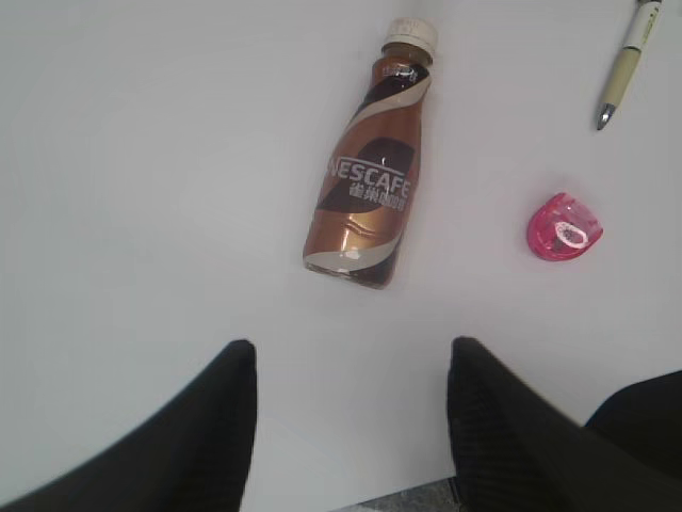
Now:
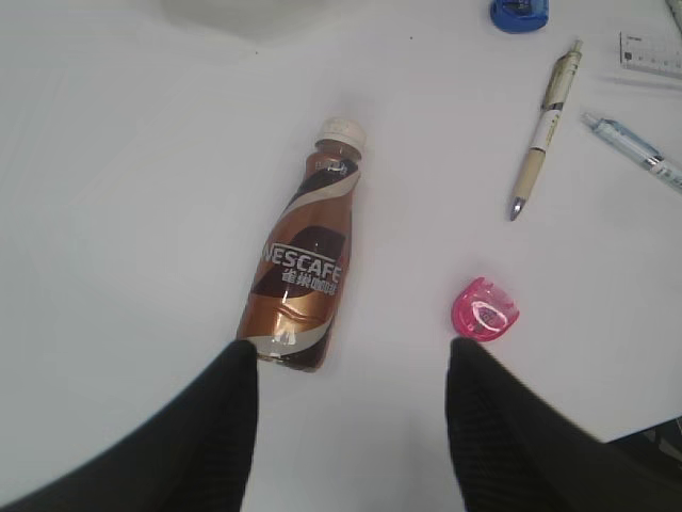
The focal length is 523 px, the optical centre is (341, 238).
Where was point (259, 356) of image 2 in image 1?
[327, 271]
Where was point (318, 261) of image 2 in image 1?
[386, 175]
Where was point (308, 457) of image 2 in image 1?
[375, 371]
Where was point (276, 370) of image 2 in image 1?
[344, 286]
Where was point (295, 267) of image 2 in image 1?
[363, 181]
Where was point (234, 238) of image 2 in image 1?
[298, 155]
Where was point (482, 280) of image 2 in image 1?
[562, 195]
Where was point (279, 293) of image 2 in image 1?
[346, 209]
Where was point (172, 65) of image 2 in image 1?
out of view
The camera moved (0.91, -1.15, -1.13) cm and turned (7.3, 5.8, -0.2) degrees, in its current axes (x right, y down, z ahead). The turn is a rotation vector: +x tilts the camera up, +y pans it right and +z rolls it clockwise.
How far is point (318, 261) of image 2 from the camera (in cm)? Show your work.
Same point in image 1: (386, 175)
Lens distortion: small
With the camera's turn undone = (386, 175) rotated by (-7.3, -5.8, 0.2) degrees = (333, 242)
Parallax in y = 242 - 261 = -19 px
Pixels from centre = 242 - 238 = 4 px
Depth = (focal length * move down - pixels from centre * move ahead) / parallax = (523 * (-1.15) - 4 * (-1.13)) / (-19) = (-601.45 - (-4.52)) / (-19) = -596.93 / (-19) = 31.4 cm
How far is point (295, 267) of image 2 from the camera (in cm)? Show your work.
Same point in image 1: (363, 181)
Lens distortion: small
With the camera's turn undone = (363, 181) rotated by (-7.3, -5.8, 0.2) degrees = (310, 248)
Parallax in y = 248 - 267 = -19 px
Pixels from centre = 248 - 238 = 10 px
Depth = (focal length * move down - pixels from centre * move ahead) / parallax = (523 * (-1.15) - 10 * (-1.13)) / (-19) = (-601.45 - (-11.3)) / (-19) = -590.15 / (-19) = 31.1 cm
